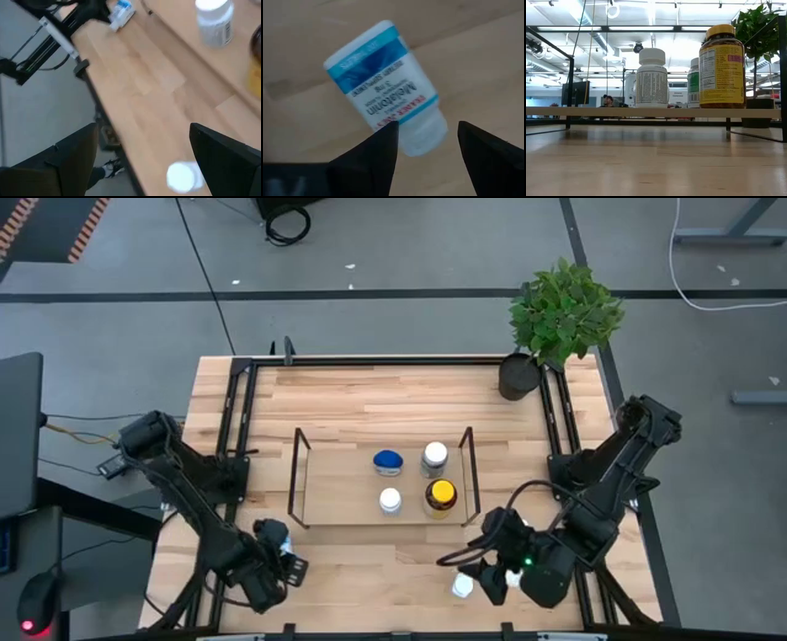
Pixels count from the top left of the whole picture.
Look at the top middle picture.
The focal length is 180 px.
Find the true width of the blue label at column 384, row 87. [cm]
4.9 centimetres
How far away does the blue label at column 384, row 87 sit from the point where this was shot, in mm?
109 millimetres
